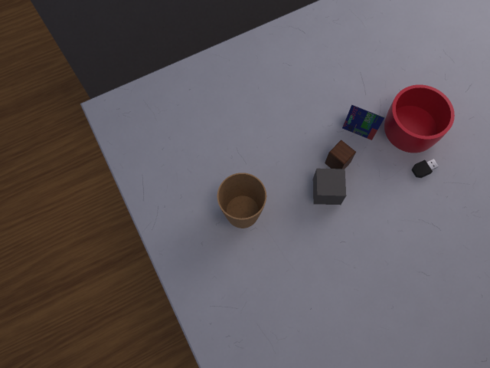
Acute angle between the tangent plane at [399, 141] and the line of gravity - 4 degrees
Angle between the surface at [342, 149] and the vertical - 90 degrees
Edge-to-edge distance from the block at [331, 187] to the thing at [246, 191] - 2.6 inches
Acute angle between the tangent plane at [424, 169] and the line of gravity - 89 degrees
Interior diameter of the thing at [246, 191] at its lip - 2.1 inches
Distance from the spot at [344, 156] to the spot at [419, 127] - 5.1 inches
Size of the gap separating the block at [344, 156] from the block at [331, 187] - 0.2 inches
